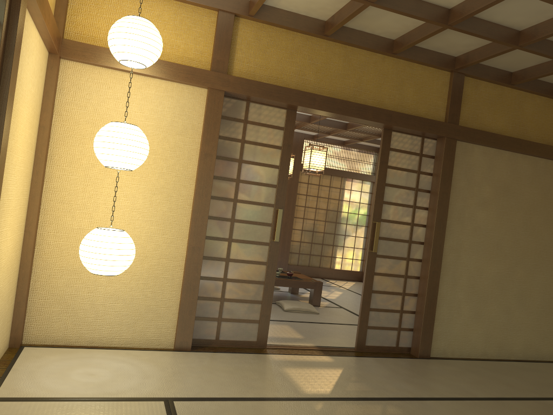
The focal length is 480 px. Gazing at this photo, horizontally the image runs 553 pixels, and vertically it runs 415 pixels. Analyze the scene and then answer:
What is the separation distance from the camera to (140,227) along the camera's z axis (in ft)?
13.0

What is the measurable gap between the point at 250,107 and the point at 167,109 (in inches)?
30.2

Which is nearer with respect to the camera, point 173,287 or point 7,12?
point 7,12

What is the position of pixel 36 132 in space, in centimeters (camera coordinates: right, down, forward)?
(-178, -56, 355)

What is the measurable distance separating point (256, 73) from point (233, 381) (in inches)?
101

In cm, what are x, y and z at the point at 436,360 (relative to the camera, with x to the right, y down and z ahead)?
(159, 152, 476)

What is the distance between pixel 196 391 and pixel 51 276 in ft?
4.99

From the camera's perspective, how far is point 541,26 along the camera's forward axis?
3830 millimetres

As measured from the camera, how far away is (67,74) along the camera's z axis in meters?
3.75

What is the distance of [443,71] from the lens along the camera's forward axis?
484 centimetres

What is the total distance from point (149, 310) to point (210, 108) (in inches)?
69.7

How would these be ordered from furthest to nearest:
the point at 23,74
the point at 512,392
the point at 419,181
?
the point at 419,181 → the point at 512,392 → the point at 23,74

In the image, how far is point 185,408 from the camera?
2.89 m

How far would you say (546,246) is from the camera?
5334mm

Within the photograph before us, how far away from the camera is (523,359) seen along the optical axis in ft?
17.3

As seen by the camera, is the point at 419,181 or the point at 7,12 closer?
the point at 7,12

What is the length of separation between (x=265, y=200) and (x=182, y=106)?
3.65 ft

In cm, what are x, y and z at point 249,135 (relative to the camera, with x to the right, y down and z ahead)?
(-25, -66, 436)

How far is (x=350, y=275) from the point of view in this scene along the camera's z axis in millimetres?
10498

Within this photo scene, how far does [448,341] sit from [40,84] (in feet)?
14.5

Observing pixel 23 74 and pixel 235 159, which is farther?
pixel 235 159

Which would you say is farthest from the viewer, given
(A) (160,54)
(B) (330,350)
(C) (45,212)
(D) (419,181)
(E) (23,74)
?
(D) (419,181)

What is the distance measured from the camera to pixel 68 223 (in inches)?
149
